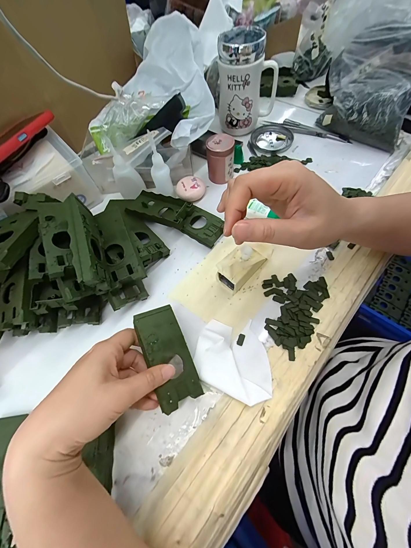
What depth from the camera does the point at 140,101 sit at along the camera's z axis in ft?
1.277

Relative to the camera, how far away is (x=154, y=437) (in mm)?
248

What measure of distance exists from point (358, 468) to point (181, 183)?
405mm

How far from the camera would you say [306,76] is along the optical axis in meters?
0.532

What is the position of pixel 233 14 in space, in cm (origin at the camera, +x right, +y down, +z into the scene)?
(5.8, -54.5, 48.6)

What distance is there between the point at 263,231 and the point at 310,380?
0.187m

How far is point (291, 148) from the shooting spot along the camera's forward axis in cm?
43.9

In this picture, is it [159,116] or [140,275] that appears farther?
[159,116]

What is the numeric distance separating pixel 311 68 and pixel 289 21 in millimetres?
113

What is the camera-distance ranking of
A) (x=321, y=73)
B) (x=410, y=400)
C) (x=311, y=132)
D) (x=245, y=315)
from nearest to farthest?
1. (x=410, y=400)
2. (x=245, y=315)
3. (x=311, y=132)
4. (x=321, y=73)

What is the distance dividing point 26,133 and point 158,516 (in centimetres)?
49.1

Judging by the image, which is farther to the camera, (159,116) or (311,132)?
(311,132)

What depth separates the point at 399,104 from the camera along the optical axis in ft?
1.291

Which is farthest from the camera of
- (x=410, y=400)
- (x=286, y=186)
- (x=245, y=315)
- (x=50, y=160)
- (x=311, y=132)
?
(x=311, y=132)

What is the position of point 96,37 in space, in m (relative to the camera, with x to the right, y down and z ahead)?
(-0.202, -0.438, 0.429)

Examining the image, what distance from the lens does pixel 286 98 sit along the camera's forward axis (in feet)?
1.688

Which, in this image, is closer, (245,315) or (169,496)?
(169,496)

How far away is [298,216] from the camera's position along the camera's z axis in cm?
19.0

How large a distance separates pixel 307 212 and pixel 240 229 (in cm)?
5.7

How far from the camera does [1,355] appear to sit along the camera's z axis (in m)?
0.306

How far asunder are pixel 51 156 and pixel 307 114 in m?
0.509

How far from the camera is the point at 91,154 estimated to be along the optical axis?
1.354 ft

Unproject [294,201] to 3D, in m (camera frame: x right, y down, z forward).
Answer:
(0.072, -0.058, 0.187)
